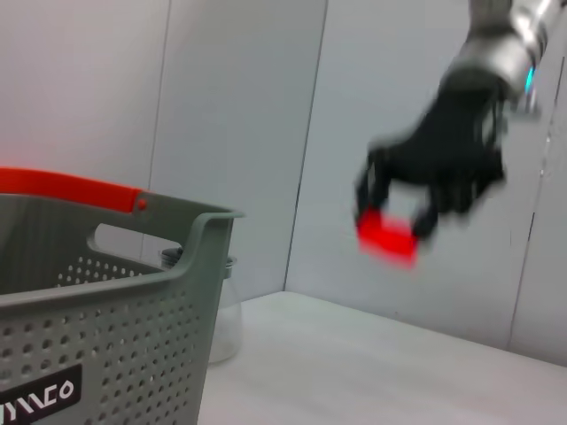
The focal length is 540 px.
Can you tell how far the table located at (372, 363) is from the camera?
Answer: roughly 0.697 meters
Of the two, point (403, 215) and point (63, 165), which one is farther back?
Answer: point (403, 215)
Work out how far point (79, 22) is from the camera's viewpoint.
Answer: roughly 0.552 meters
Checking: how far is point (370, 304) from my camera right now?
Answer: roughly 0.960 meters
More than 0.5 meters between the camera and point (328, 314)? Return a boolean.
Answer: true
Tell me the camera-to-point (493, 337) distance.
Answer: roughly 0.872 meters
